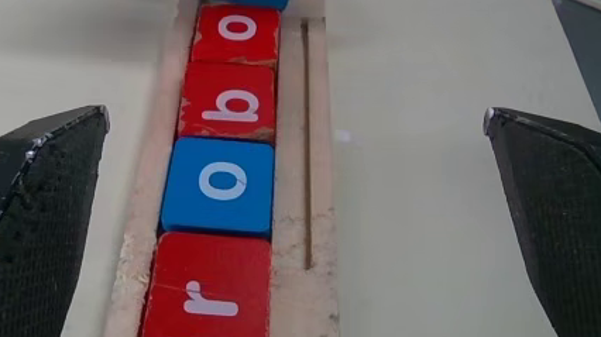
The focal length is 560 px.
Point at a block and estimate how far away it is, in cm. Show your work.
Position in the image: (208, 299)
Edge pixels: (148, 293), (268, 303)
Size in the image = sqrt((268 - 148)^2 + (303 - 293)^2) = 120 px
True size: about 3.0 cm
Distance = focal length * true size / size in the image = 560 * 3.0 / 120 = 14.0 cm
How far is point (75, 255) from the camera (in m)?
0.09
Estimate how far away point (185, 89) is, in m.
0.19
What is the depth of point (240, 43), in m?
0.20
